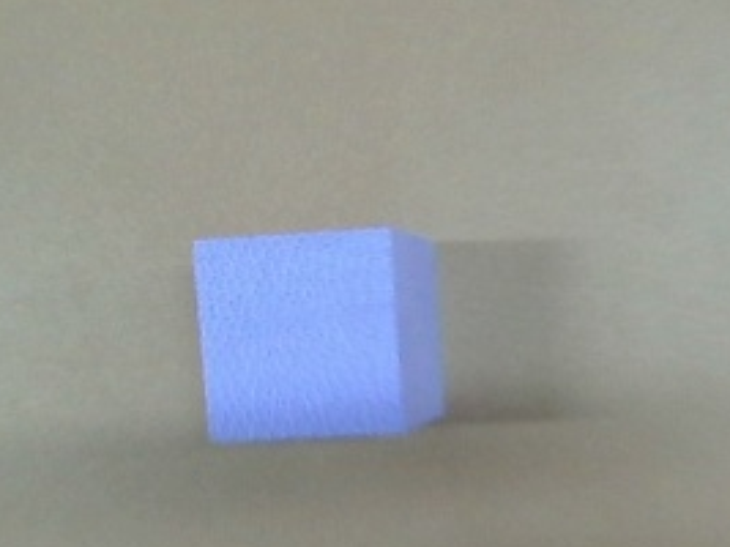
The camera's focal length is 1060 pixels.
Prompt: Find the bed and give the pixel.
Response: No bed in view, so I can't say.

Prompt: What depth would a depth sensor at the camera report for pixel x=706, y=444, in mm? Tell me briefly.
Response: 334 mm, roughly.

Prompt: Which is farther from the spot the photo was taken from, pixel x=1, y=499 or the purple block at x=315, y=337? Answer in a sentence.
Response: That would be pixel x=1, y=499.

